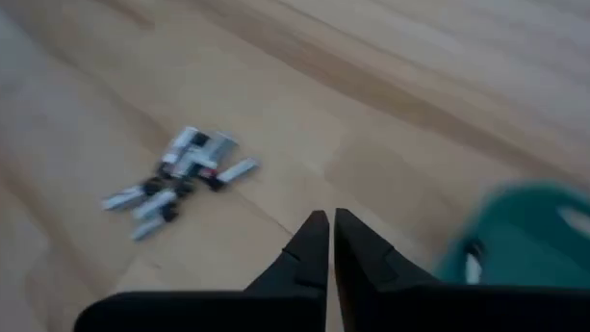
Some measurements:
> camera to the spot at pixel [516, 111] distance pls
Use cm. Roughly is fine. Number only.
22
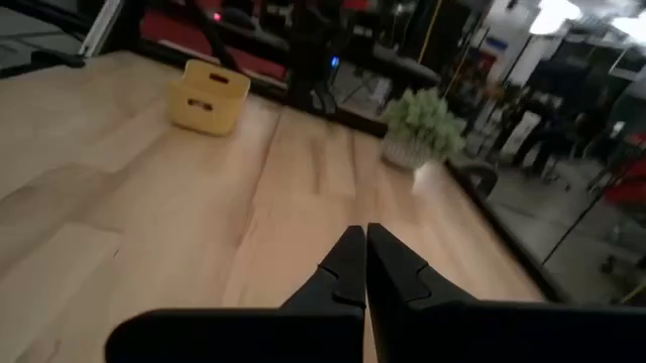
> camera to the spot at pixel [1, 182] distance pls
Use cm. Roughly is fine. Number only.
27
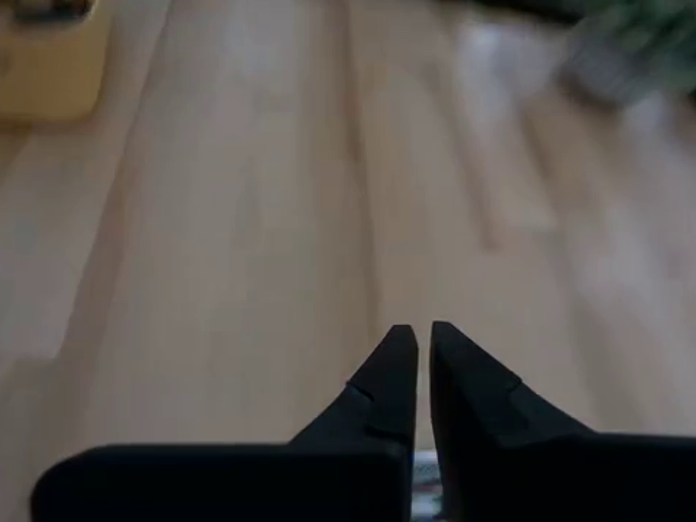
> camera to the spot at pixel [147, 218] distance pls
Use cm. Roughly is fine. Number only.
24
